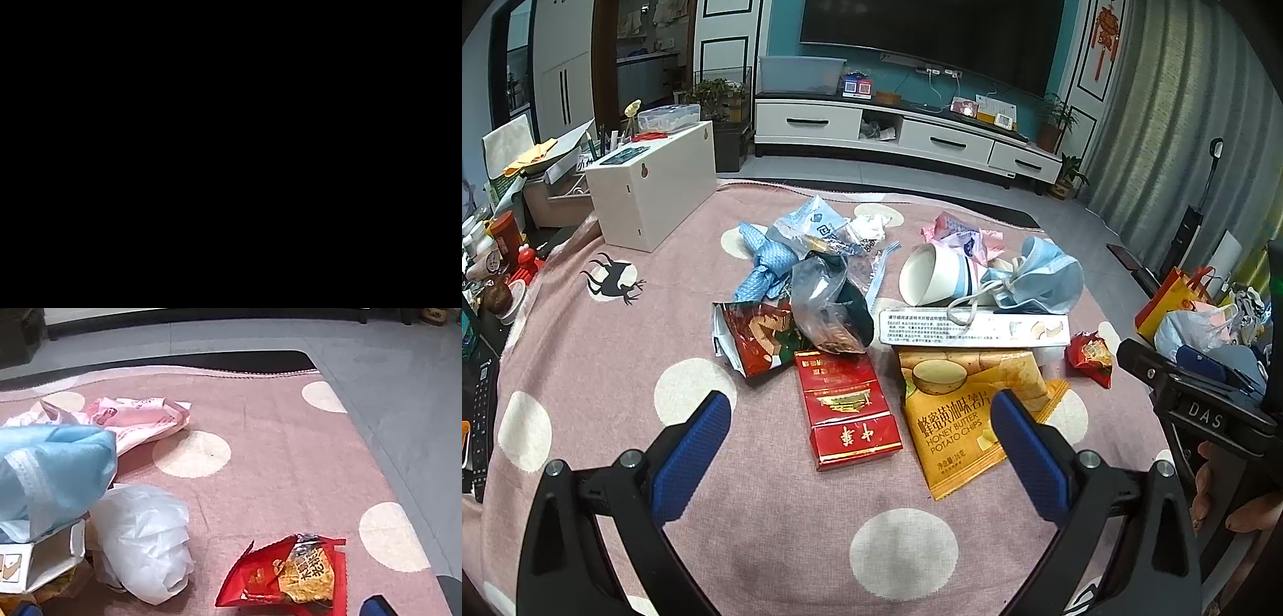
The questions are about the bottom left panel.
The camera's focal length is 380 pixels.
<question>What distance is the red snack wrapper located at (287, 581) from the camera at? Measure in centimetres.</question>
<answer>21.9</answer>
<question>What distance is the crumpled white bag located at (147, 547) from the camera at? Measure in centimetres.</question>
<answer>20.6</answer>
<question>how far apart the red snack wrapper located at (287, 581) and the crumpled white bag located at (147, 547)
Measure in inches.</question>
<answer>3.4</answer>
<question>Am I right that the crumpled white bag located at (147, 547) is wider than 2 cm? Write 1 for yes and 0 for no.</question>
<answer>1</answer>
